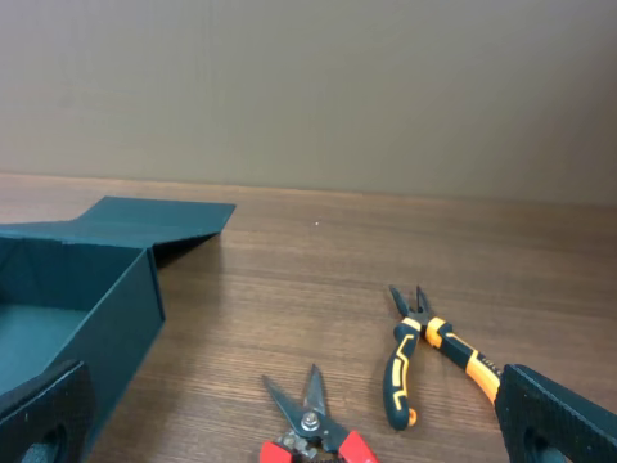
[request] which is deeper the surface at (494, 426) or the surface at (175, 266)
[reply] the surface at (175, 266)
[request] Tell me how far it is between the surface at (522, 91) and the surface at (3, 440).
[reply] 61.6 cm
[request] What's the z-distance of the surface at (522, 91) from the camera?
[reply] 54.3 cm
